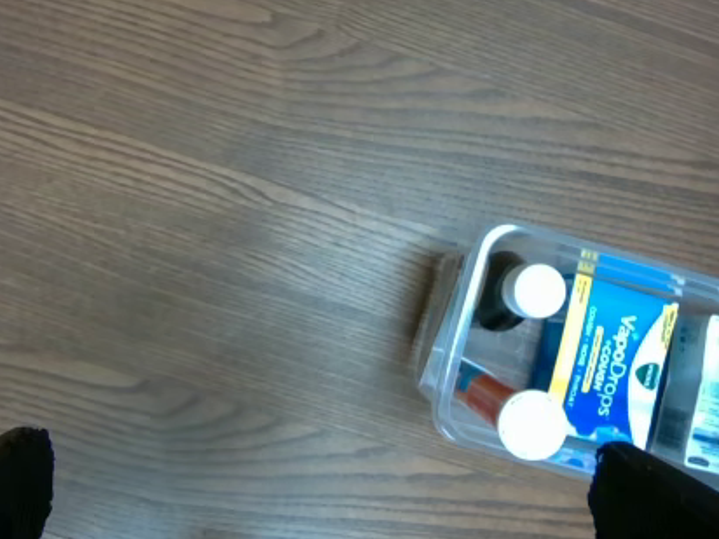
Q1. In terms of depth, which comes first from the camera: the point at 711,290 or the point at 543,405?
A1. Of the point at 711,290 and the point at 543,405, the camera is closer to the point at 543,405.

Q2. Camera distance of the point at 260,46 in cm?
A2. Looking through the camera, the point at 260,46 is about 40.8 cm away.

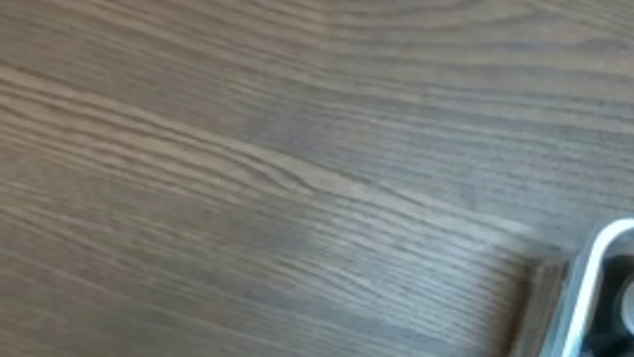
Q3. Camera distance of the point at 183,273 in cm?
A3. Looking through the camera, the point at 183,273 is about 40.6 cm away.

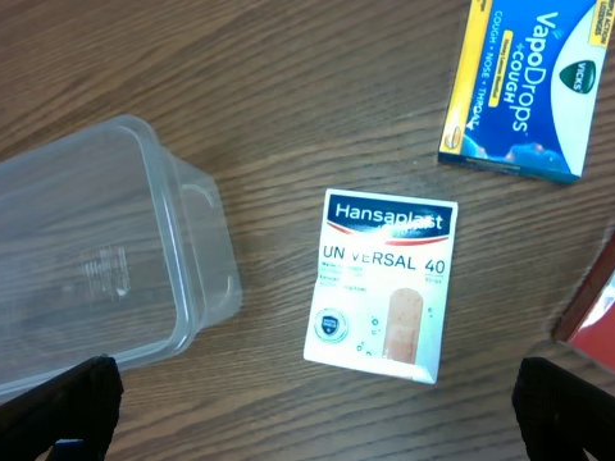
Q4. Camera distance of the point at 607,196 in cm?
A4. Looking through the camera, the point at 607,196 is about 25.2 cm away.

